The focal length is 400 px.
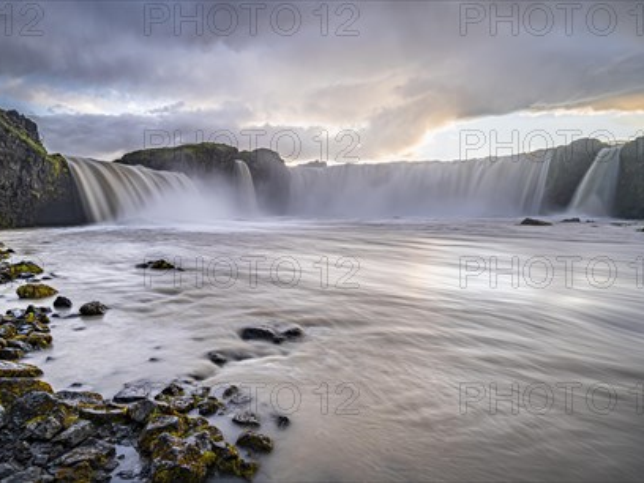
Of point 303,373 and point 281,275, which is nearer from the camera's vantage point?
point 303,373

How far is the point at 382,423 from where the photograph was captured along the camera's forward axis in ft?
9.30

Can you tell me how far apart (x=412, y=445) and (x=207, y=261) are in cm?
931

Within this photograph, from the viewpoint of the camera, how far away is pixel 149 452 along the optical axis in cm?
222

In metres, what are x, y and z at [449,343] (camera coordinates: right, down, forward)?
(1.45, 1.18, 4.76)

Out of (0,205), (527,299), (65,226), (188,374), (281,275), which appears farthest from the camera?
(65,226)

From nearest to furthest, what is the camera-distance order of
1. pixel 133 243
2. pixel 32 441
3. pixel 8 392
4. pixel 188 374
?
pixel 32 441 < pixel 8 392 < pixel 188 374 < pixel 133 243

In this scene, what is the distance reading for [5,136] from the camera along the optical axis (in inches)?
777

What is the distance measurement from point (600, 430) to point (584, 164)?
5141 cm

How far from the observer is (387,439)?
263 centimetres

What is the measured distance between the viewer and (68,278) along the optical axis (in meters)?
7.61

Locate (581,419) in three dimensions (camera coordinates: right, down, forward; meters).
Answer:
(1.84, 1.27, 3.00)

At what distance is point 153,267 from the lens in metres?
9.17

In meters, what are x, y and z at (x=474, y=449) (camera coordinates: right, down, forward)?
(0.94, 1.29, 2.56)

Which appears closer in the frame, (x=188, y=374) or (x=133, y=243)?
(x=188, y=374)

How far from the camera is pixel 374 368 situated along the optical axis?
3.85m

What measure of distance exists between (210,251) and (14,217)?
1339cm

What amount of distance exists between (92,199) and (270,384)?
26.3 m

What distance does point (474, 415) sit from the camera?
300cm

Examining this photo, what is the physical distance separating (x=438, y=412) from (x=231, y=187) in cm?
5138

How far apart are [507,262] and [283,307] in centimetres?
857

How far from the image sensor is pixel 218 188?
5093 centimetres

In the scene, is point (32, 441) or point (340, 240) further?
point (340, 240)
